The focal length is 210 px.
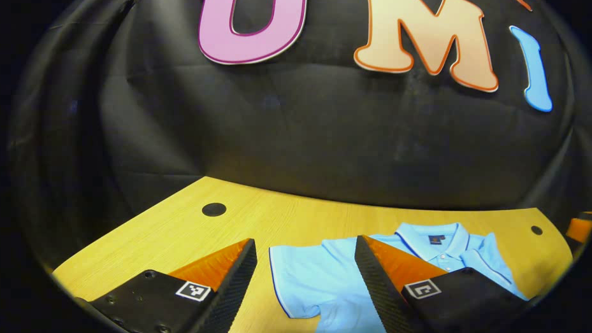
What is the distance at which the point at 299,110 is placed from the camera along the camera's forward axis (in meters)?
0.378

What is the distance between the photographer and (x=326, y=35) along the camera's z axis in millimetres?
305

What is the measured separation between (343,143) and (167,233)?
0.383 meters

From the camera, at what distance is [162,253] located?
0.806ft

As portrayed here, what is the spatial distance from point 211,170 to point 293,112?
278mm

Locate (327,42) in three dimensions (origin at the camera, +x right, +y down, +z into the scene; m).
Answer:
(0.057, -0.261, 0.310)

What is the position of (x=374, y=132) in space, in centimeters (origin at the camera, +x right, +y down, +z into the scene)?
(14.7, -7.2, 35.8)

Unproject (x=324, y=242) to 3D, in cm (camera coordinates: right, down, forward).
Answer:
(4.4, 14.1, 31.1)

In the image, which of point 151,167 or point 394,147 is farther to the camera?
point 151,167

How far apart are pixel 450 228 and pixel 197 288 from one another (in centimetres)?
41.9

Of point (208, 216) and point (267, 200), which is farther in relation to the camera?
point (267, 200)

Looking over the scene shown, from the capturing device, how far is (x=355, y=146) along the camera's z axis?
38.1 cm

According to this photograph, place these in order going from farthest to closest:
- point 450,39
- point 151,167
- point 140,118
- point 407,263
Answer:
1. point 151,167
2. point 140,118
3. point 450,39
4. point 407,263

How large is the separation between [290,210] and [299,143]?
0.506 ft

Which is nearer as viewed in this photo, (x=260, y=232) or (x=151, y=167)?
(x=260, y=232)

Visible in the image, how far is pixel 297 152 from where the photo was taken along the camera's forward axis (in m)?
0.418

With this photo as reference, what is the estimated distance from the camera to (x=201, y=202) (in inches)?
15.89

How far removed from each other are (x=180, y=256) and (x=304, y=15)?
524 mm

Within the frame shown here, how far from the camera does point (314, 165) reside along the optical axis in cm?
42.2

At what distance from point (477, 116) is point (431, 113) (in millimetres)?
118

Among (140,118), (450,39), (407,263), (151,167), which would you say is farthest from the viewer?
(151,167)

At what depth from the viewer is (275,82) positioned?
365mm

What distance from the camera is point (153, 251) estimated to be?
24.3 cm
